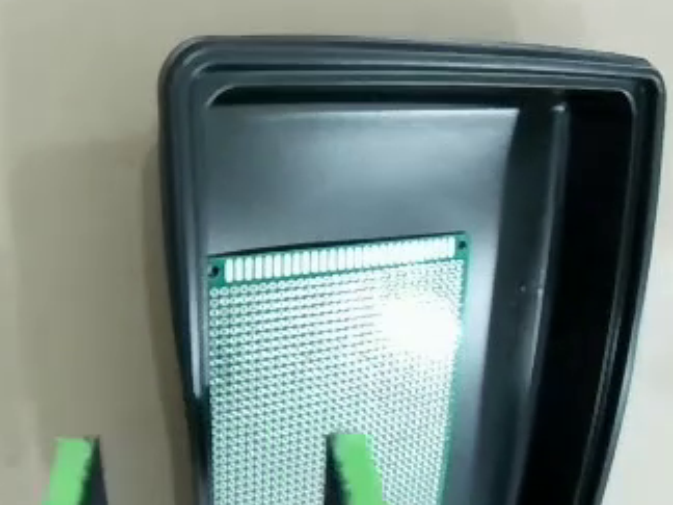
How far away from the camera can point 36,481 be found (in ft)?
0.544

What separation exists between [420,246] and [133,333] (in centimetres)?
7.7

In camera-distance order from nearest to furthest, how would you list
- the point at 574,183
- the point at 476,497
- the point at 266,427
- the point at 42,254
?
1. the point at 42,254
2. the point at 266,427
3. the point at 574,183
4. the point at 476,497

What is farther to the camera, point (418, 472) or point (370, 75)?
point (418, 472)

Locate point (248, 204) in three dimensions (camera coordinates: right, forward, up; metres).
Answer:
(-0.020, 0.170, 0.011)

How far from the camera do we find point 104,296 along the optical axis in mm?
164

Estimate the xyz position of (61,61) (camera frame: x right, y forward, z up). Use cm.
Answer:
(-5.7, 14.8, 4.1)

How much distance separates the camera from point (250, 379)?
0.592ft

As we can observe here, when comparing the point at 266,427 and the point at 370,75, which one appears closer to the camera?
the point at 370,75

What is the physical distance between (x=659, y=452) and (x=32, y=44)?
0.947 ft

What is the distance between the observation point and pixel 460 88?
0.596 feet

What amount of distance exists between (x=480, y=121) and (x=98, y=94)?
0.325ft

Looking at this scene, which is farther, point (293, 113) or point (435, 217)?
point (435, 217)

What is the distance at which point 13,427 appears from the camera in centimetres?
16.0

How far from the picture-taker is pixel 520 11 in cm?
20.6

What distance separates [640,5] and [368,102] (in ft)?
0.399

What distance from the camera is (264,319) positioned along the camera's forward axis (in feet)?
0.586

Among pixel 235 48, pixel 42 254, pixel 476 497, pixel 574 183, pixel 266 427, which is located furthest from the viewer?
pixel 476 497

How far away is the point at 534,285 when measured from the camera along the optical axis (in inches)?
8.68

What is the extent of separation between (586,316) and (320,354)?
0.081m

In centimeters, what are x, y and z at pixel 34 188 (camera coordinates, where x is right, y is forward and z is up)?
(-6.4, 15.1, 1.4)

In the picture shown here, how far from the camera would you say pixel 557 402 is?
8.81 inches

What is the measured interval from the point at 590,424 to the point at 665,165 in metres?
0.101
